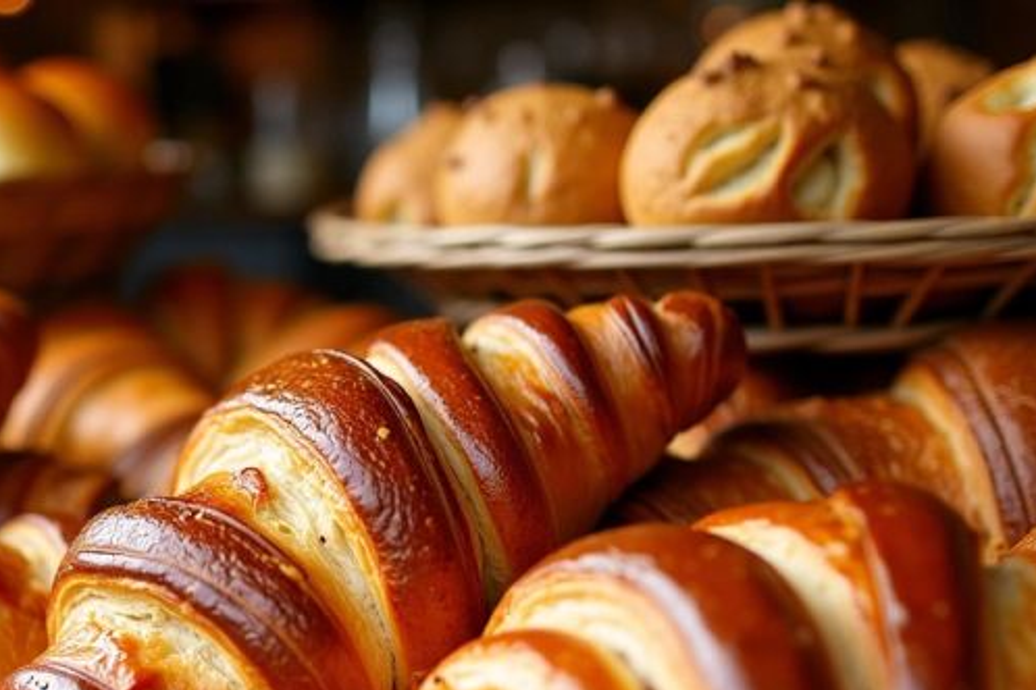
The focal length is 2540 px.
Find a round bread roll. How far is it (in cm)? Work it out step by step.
Location: (764, 150)
Edges: (623, 154), (910, 148)
Span in pixels = sqrt((910 - 623)^2 + (154 - 148)^2) = 287 px
True span: about 10.6 cm
Depth = focal length * true span / span in pixels = 2540 * 10.6 / 287 = 93.8 cm
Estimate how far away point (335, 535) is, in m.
0.803
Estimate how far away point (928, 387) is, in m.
0.926
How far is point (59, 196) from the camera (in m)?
1.287
